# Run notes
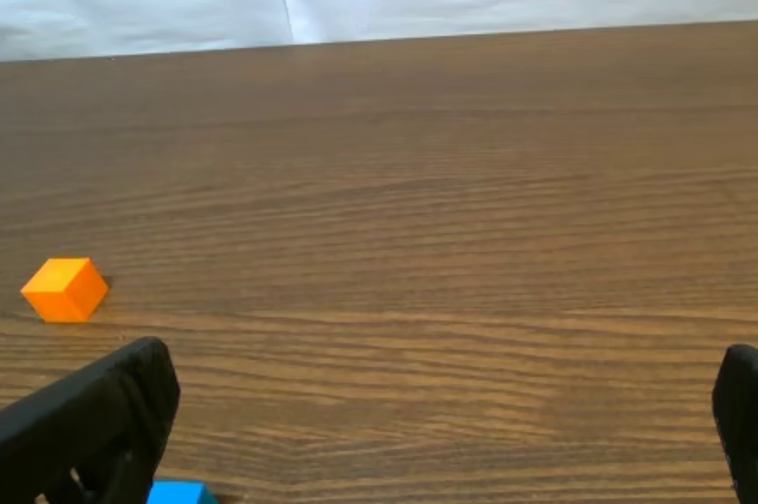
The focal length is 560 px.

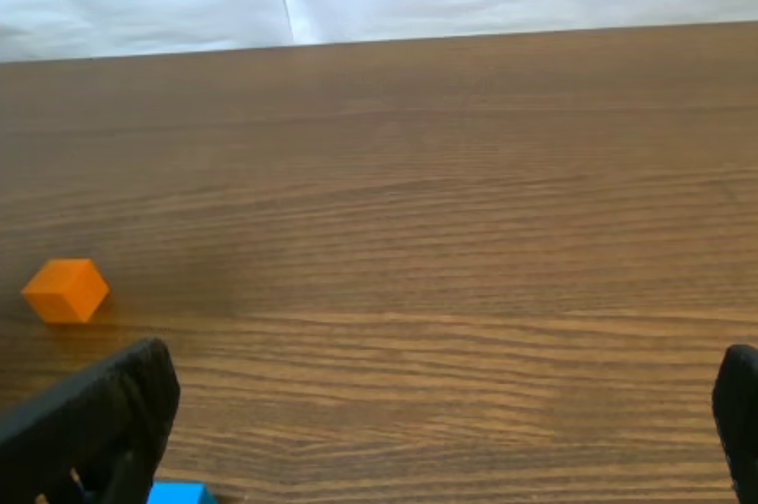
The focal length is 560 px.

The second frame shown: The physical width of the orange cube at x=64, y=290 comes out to 0.041 m.
